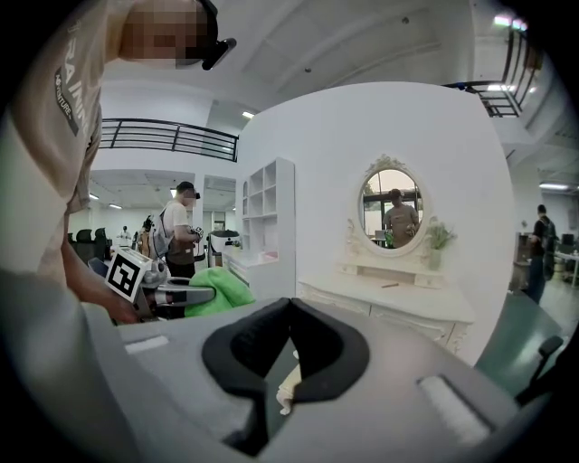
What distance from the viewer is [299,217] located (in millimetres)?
1612

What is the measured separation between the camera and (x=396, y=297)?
22.27 inches

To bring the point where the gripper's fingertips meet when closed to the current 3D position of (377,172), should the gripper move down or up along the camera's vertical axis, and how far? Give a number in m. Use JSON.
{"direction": "up", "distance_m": 0.519}

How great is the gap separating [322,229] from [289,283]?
0.786m

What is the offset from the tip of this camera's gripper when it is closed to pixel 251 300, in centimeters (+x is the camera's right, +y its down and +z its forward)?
(-6.6, 8.5, 13.7)

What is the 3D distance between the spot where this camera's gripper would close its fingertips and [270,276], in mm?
1429

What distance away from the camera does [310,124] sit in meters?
1.443

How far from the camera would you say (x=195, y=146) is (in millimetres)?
2743

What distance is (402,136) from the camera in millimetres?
742

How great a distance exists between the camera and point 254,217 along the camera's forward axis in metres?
1.946

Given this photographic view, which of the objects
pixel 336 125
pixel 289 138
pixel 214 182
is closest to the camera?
pixel 336 125

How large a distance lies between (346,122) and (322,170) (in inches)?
21.93

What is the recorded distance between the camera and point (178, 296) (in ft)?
0.584

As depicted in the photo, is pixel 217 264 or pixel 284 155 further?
pixel 217 264

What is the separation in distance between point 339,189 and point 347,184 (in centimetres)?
9.2

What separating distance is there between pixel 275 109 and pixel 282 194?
189.7cm

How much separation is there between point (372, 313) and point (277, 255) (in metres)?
1.222

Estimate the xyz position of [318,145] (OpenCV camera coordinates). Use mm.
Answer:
(331, -952, 1363)

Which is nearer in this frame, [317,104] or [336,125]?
[336,125]

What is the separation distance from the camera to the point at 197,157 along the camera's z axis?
8.984ft

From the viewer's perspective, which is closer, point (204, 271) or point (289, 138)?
point (204, 271)

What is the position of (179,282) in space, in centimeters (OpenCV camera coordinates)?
(-22.5, 10.8, 22.5)

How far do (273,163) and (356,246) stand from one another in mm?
1337

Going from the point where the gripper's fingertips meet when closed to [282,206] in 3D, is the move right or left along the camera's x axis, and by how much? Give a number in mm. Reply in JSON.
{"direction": "left", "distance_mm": 70}

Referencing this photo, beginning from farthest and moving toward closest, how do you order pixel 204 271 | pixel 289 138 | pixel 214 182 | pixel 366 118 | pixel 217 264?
pixel 214 182 > pixel 217 264 > pixel 289 138 > pixel 366 118 > pixel 204 271

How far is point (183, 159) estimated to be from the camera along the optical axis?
8.290ft

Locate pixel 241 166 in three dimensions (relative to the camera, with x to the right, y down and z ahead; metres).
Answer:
(-1.173, -1.542, 3.041)
